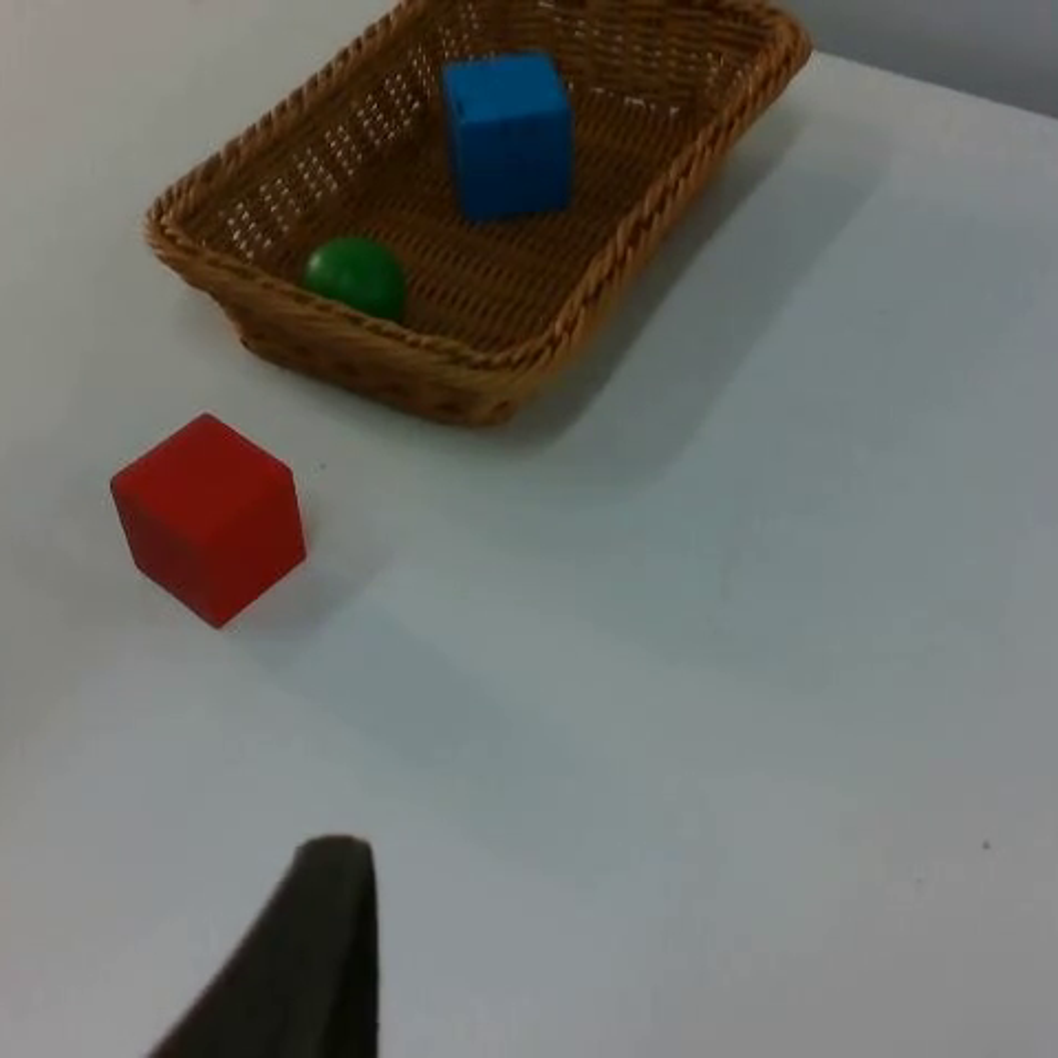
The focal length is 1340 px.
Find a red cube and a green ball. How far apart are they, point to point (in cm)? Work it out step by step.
Red cube: at (210, 516), depth ≈ 46.7 cm
Green ball: at (353, 278), depth ≈ 54.6 cm
Difference in the image plane ≈ 11.0 cm
Depth difference = 54.6 − 46.7 = 7.9 cm
Straight-line distance = √(difference in the image plane² + depth difference²) = √(11.0² + 7.9²) = 13.5 cm
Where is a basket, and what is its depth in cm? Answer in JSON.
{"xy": [391, 375], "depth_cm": 53.6}
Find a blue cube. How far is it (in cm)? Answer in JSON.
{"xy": [508, 133], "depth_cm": 58.9}
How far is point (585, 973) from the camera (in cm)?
40.2
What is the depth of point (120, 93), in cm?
74.1
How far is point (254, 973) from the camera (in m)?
0.091
